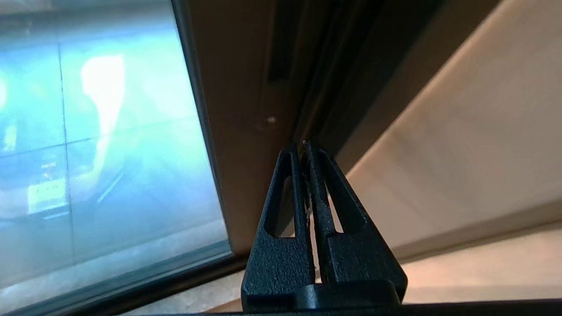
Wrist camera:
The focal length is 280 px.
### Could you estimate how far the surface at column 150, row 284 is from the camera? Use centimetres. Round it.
103 centimetres

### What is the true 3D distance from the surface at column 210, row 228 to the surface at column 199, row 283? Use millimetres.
222 millimetres

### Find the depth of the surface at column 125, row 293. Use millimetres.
1009 millimetres

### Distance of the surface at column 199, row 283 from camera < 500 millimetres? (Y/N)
N

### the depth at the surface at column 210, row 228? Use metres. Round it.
1.20 metres

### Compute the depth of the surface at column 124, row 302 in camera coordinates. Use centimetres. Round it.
101 centimetres

